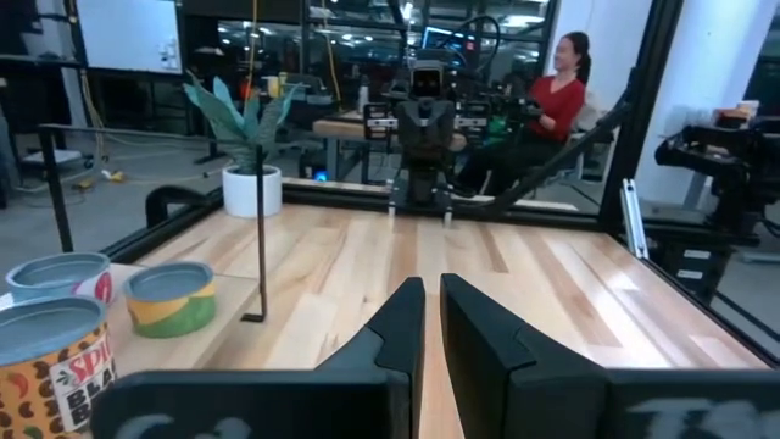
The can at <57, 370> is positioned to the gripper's left.
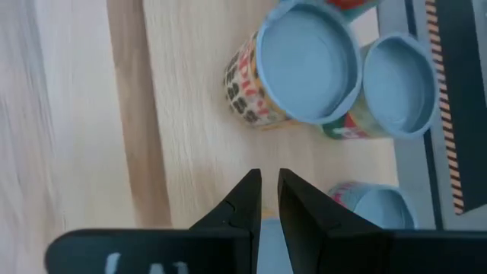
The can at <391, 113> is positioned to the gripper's right.
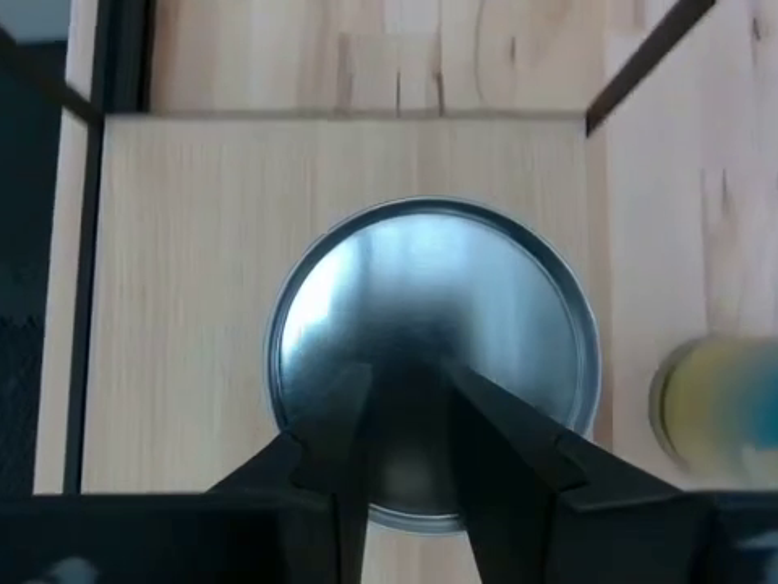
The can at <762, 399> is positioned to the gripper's right.
